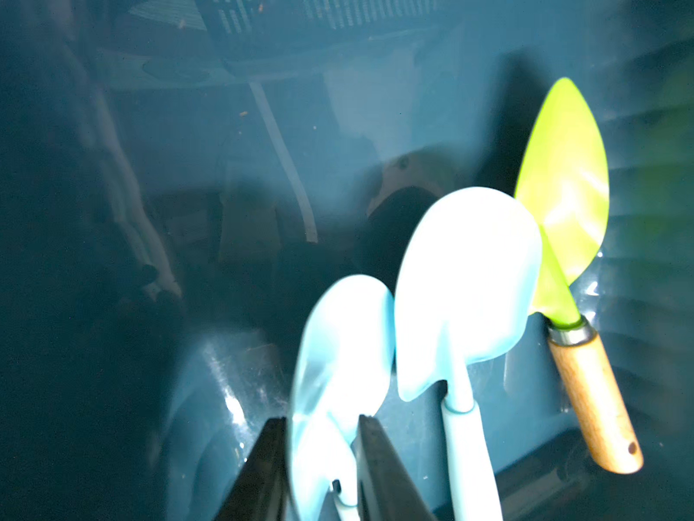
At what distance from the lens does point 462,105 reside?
12.3 cm

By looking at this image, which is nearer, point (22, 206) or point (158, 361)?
point (22, 206)

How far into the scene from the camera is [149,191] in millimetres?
93

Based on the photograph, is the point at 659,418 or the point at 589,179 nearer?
the point at 589,179

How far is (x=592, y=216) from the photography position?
0.15 m

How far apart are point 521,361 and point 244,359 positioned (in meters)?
0.15

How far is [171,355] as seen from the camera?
10.7 centimetres

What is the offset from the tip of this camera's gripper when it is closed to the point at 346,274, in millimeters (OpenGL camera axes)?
(8, 46, -30)

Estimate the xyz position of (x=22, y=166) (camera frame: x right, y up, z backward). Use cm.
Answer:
(-9.8, 2.6, -7.9)

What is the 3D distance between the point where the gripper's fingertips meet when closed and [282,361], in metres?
0.04

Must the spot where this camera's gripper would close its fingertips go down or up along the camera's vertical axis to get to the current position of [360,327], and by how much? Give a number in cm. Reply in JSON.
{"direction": "up", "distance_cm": 2.9}

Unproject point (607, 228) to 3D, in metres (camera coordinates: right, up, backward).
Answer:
(0.136, 0.016, -0.167)

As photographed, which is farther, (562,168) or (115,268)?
(562,168)

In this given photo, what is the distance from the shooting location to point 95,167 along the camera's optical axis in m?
0.09

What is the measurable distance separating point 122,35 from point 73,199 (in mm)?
49

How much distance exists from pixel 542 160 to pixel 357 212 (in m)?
0.07

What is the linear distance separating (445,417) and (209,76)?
0.17 metres

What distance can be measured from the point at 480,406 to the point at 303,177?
0.16 meters

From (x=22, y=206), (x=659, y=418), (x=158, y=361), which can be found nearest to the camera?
(x=22, y=206)

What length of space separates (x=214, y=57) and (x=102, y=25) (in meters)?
0.03

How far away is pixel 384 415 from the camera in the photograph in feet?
0.50

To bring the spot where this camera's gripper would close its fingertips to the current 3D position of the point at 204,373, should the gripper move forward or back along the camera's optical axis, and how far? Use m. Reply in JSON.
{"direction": "forward", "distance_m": 0.019}

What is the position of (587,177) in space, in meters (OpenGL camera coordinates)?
(0.102, 0.033, -0.135)

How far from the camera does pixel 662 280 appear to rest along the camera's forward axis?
0.16 metres

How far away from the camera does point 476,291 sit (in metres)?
0.13

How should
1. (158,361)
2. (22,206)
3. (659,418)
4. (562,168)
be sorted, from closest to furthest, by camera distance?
(22,206) → (158,361) → (562,168) → (659,418)

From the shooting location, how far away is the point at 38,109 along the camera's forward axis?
78 millimetres
